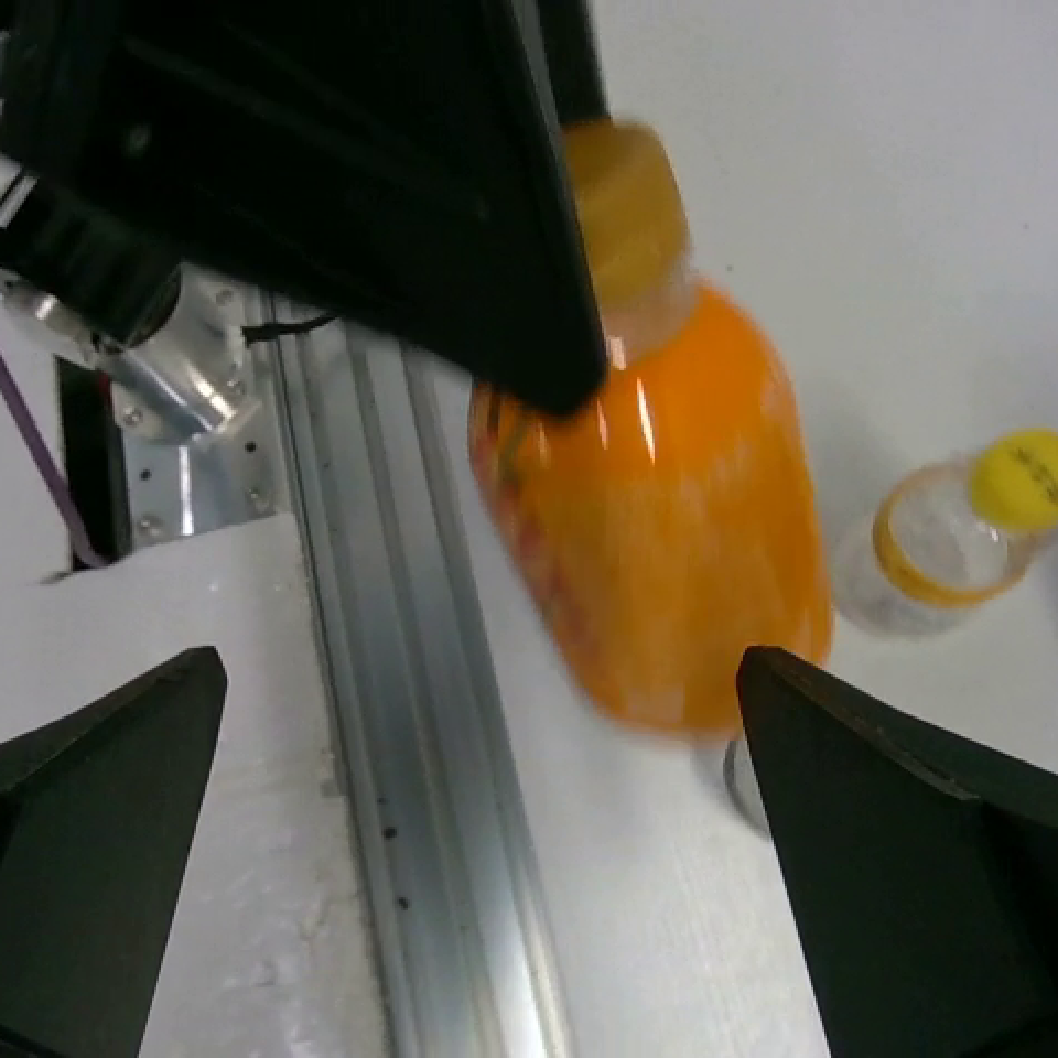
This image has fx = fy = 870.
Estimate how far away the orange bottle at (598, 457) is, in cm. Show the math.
Real size ≈ 5.4 cm
Opposite edges: (492, 512), (779, 366)
Size in the image = √((779 - 492)² + (512 - 366)²) = 322 px
Depth = focal length · real size / size in the image = 870 · 5.4 / 322 = 14.6 cm
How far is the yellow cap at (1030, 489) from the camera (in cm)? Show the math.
Real size ≈ 3.2 cm
Opposite edges: (1030, 430), (1030, 530)
Size in the image = 530 - 430 = 100 px
Depth = focal length · real size / size in the image = 870 · 3.2 / 100 = 27.8 cm
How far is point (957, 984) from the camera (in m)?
0.082
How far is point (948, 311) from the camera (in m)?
0.440
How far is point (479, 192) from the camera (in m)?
0.111
